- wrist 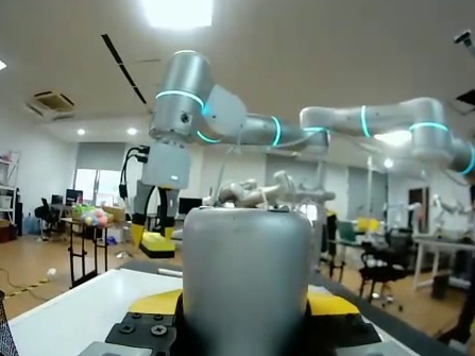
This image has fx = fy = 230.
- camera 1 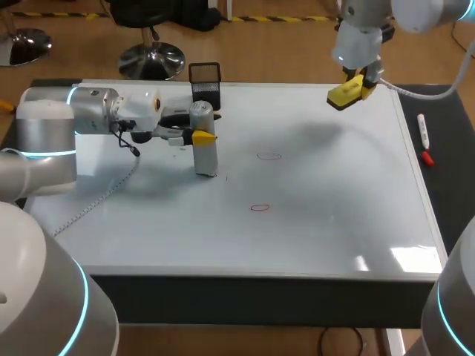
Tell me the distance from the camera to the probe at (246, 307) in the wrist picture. The depth is 0.2 ft.
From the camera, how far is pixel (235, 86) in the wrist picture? Its depth is about 9.6 ft.
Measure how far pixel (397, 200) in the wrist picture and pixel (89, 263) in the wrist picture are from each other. 20.3 ft
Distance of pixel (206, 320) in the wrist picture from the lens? Around 0.2 ft.
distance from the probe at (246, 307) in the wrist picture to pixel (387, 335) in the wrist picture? It comes to 1.3 ft.
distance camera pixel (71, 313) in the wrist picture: About 0.8 ft.
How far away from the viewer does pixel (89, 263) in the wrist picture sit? About 7.9 ft from the camera.
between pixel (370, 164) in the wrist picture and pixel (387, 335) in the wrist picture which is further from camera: Pixel (370, 164) in the wrist picture.
